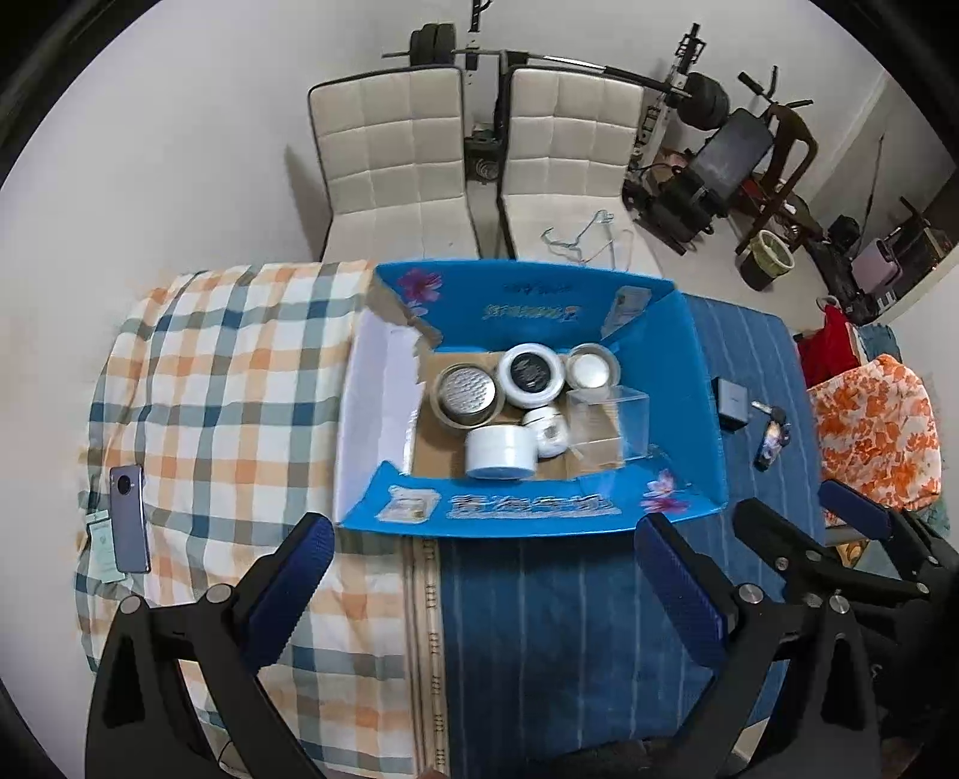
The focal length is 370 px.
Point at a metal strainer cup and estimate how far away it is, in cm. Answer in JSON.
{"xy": [466, 393], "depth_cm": 35.2}
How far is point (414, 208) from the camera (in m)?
0.94
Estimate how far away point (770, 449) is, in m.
0.40
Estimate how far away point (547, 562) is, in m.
0.36
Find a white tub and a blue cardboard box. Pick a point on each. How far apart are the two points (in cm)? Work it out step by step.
White tub: at (500, 452), depth ~ 33.5 cm
Blue cardboard box: at (528, 515), depth ~ 30.0 cm
Difference in the image plane ~ 5.5 cm
Depth difference = 33.5 - 30.0 = 3.5 cm
Distance = sqrt(difference in the image plane**2 + depth difference**2) = sqrt(5.5**2 + 3.5**2) = 6.5 cm
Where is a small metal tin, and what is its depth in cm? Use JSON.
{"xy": [591, 367], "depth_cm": 40.5}
